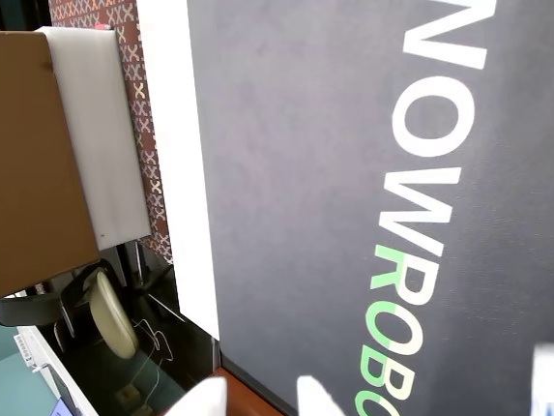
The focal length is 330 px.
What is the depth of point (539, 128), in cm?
14.5
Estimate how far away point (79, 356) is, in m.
2.648
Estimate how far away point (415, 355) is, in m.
0.225
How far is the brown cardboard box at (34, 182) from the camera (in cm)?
56.7
